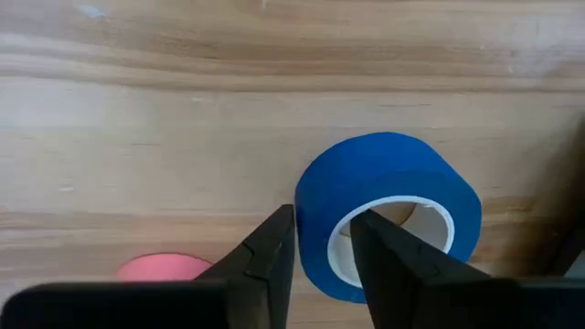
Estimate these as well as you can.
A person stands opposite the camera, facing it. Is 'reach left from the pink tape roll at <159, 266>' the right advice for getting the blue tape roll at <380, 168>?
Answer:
Yes.
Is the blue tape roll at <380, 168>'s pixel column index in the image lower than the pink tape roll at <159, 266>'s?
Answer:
No.
